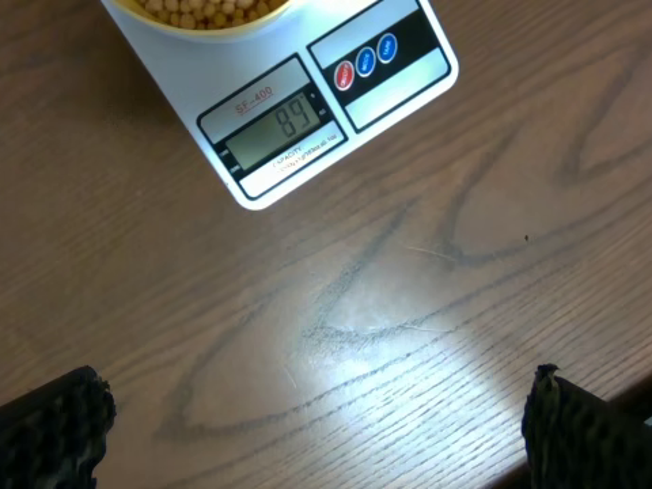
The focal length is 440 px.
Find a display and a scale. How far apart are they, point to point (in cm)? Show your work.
Display: at (290, 121), depth ≈ 24.8 cm
Scale: at (284, 95), depth ≈ 24.4 cm
Offset in the image plane ≈ 1.4 cm
Depth offset = 24.8 - 24.4 = 0.4 cm
Straight-line distance = √(offset in the image plane² + depth offset²) = √(1.4² + 0.4²) = 1.5 cm
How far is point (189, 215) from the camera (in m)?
0.267
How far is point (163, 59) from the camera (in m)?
0.229
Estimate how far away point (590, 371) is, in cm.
29.9
